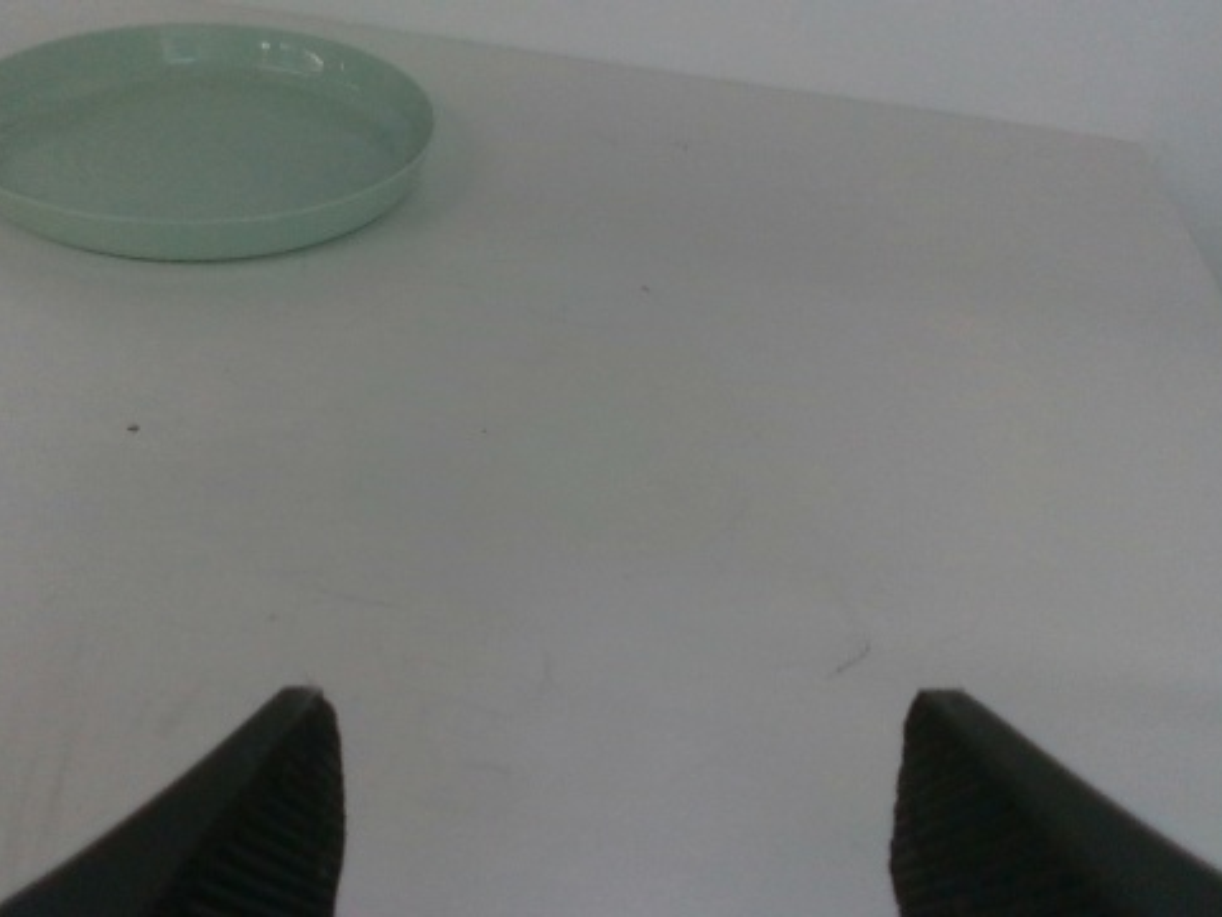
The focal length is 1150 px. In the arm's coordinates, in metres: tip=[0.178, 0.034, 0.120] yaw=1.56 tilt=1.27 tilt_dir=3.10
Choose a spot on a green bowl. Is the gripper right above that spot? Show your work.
Green bowl: pixel (192, 136)
Going straight down, the gripper lands: below the picture
Gap right in the picture ≈ -0.156 m
Gap up in the picture ≈ 0.389 m
Picture right, in the arm's axes = (cos(yaw), sin(yaw)) = (cos(1.56), sin(1.56)) = (0.011, 1.000)
Picture up, in the arm's axes = (-sin(yaw), cos(yaw)) = (-1.000, 0.011)
Move = gap right · picture right + gap up · picture up = -0.156 · (0.011, 1.000) + 0.389 · (-1.000, 0.011) = (-0.391, -0.152) m
Goal = tip + move = (0.178, 0.034) + (-0.391, -0.152) = (-0.213, -0.118) m
Distance to move = √((-0.391)² + (-0.152)²) = 0.420 m
Lined up (within 0.02 m)? 0.420 ≥ 0.02, so no
